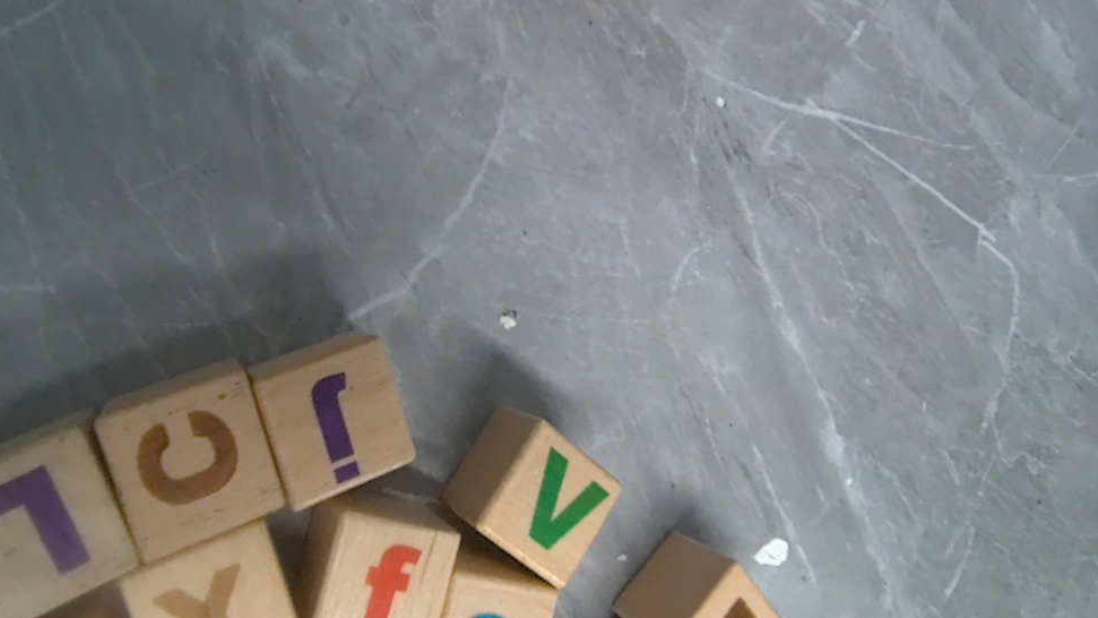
(1) Could you tell me whether the wooden block at pixel x=330, y=400 would fit into a gap 60 mm wide? Write 1 for yes and 0 for no.
Solution: 1
